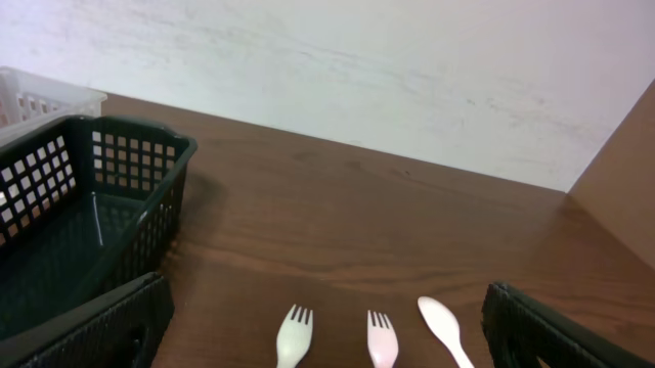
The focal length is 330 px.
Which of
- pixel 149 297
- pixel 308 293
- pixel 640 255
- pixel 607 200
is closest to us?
pixel 149 297

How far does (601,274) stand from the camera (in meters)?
0.451

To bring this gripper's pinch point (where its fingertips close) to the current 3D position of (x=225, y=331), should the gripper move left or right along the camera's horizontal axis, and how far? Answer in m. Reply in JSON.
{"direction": "left", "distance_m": 0.078}

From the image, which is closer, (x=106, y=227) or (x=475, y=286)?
(x=106, y=227)

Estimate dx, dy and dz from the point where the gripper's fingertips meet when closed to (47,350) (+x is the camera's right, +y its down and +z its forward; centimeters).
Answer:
(-4.7, -0.6, -3.9)

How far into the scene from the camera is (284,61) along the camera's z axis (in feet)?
1.805

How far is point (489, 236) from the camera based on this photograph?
469mm

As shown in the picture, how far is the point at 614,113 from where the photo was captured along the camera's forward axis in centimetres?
60.0

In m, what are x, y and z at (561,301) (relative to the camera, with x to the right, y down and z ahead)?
(0.277, 0.139, 0.385)

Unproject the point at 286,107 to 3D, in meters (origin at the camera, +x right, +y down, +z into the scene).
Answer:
(-0.068, -0.133, 0.590)

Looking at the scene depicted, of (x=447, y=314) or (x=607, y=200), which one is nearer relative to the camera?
(x=447, y=314)

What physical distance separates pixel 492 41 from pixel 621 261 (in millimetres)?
392

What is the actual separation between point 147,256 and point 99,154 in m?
0.133

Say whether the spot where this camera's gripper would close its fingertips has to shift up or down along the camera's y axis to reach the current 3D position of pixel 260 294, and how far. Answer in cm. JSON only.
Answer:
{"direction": "down", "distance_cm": 6.6}

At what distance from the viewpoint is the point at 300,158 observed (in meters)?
0.537

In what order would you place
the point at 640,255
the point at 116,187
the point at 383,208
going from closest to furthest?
the point at 116,187
the point at 383,208
the point at 640,255

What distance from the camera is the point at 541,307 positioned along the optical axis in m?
0.075

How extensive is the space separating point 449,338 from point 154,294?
0.931 feet

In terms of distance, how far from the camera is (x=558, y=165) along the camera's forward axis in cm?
65.3

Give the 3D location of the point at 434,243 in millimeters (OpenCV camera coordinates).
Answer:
(141, 78, 424)

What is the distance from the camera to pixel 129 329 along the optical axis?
0.256ft

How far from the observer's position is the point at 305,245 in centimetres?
36.6

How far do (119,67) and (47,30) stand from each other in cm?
11.4

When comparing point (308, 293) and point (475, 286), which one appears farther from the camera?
point (475, 286)

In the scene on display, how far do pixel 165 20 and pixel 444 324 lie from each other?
0.569 meters

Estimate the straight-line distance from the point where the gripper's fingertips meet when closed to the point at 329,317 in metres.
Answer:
0.217

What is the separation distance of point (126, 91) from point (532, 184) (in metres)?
0.794
